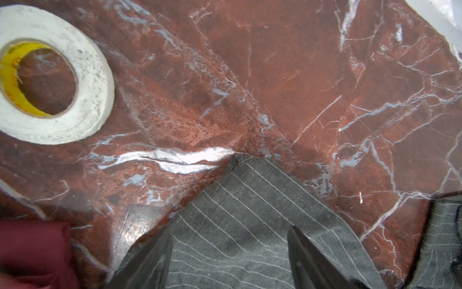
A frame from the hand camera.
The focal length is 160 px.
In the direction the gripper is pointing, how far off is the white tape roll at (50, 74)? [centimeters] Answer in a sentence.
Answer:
Along where the gripper points, the separation between its tips and the white tape roll at (50, 74) is 5.2 centimeters.
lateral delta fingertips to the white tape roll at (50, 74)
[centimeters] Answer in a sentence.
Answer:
The side offset from the fingertips to the white tape roll at (50, 74) works out to 11.5 centimeters left.
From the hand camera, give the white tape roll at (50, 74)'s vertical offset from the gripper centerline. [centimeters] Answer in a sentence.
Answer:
The gripper's vertical error to the white tape roll at (50, 74), expressed in its own frame, is 7.8 centimeters up.
